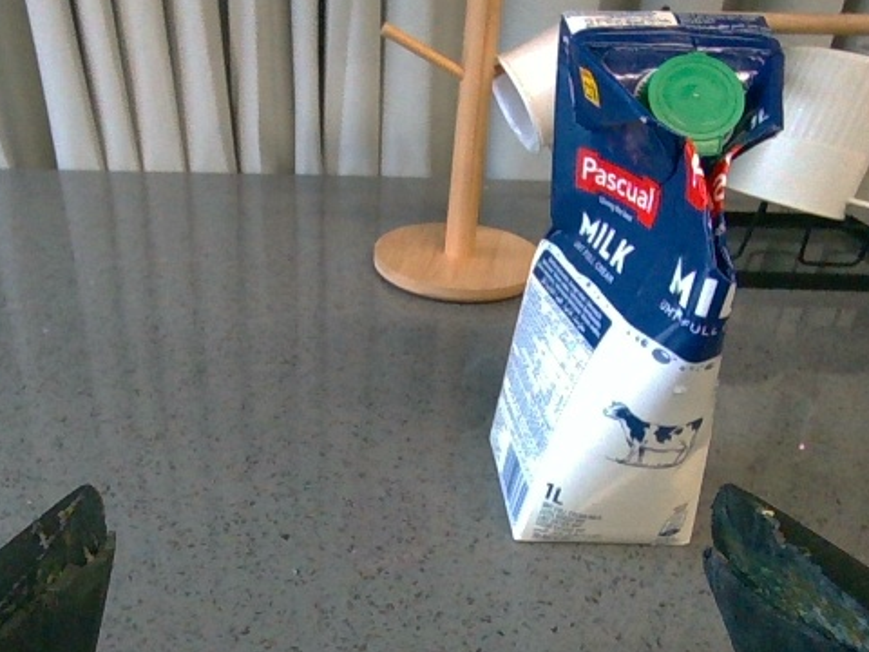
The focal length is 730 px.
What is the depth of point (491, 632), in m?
0.259
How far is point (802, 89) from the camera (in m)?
0.451
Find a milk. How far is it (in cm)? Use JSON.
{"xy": [630, 299], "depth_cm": 24.3}
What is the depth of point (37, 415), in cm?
37.1
